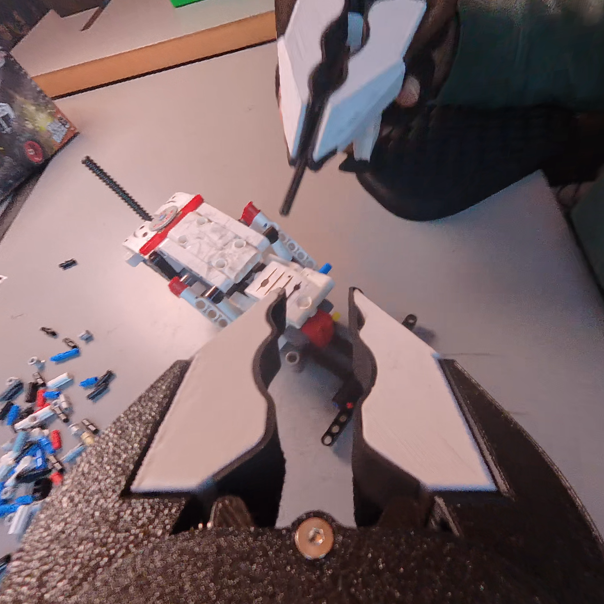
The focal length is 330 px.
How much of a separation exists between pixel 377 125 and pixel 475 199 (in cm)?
12.4

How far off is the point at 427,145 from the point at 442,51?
0.318ft

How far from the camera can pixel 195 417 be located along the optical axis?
0.077 m

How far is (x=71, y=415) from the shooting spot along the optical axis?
26.5cm

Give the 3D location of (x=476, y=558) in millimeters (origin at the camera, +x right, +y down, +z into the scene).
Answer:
(26, 39, 45)

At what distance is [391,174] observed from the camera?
0.289 meters

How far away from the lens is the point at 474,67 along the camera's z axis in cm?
26.8

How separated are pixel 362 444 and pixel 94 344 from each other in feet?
0.986

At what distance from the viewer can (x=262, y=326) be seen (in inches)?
4.32

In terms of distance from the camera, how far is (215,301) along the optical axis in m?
0.189

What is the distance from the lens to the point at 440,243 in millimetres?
260

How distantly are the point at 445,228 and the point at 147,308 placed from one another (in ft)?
0.870

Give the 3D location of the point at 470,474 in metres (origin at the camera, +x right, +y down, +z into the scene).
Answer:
(0.034, 0.034, 0.061)

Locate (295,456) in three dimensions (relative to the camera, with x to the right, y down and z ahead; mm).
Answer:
(-4, 98, 201)

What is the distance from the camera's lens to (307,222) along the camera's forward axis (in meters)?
0.312

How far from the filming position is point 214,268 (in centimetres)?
19.1

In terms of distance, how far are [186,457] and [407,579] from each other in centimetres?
4.6

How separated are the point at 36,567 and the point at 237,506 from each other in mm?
31
